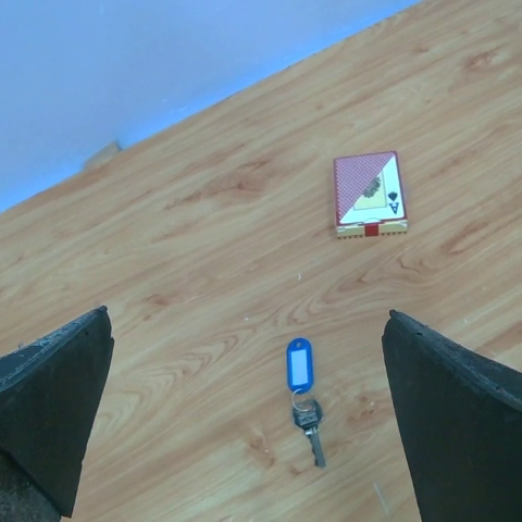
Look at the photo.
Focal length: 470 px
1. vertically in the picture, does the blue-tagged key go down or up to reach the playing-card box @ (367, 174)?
up
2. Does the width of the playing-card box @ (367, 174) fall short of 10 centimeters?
yes
